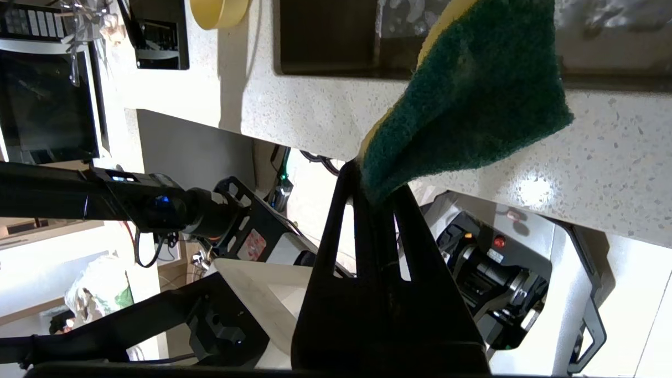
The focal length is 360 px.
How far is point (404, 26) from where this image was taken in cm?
58.4

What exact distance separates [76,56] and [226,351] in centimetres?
114.3

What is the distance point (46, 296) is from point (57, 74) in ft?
8.401

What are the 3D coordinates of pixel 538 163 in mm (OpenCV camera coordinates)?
(164, -21, 287)

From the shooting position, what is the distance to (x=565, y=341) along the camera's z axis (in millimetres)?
888

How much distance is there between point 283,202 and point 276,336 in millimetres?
1811

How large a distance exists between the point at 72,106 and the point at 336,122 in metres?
1.172

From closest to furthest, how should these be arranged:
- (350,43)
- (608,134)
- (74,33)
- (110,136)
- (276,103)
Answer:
(608,134), (276,103), (350,43), (74,33), (110,136)

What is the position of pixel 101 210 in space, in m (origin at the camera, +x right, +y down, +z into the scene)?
(-0.342, 0.031, 0.515)

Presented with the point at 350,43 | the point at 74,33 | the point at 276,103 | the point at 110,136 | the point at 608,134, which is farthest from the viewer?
the point at 110,136

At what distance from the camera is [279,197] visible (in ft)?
6.777

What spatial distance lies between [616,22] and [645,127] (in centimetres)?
22.9

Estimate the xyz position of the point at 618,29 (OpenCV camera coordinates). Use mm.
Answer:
(311, -176, 386)

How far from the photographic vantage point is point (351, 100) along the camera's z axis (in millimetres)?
417

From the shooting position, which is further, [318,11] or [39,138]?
[39,138]

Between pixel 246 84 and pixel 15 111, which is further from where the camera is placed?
pixel 15 111

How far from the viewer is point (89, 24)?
1.006 m

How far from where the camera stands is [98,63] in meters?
1.152

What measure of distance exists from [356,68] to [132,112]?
84.9cm

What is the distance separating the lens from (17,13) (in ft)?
3.266

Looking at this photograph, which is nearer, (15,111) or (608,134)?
(608,134)

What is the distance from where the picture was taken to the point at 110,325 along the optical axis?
0.913 feet

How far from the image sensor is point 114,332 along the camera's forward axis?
0.279m
